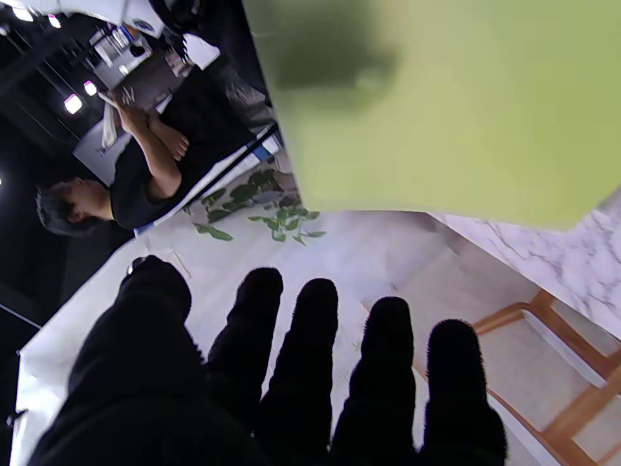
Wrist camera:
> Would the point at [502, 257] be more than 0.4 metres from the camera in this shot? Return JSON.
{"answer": true}
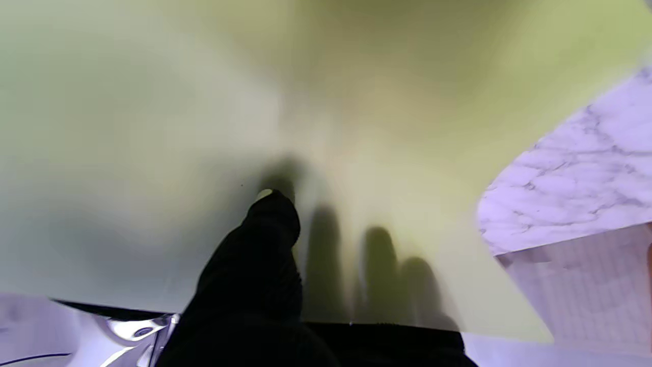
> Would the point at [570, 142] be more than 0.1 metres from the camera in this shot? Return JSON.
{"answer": true}
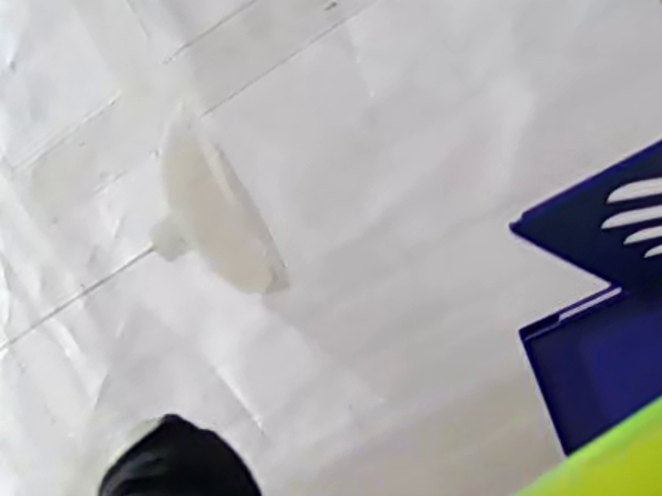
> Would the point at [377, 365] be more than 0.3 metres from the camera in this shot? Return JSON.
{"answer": true}
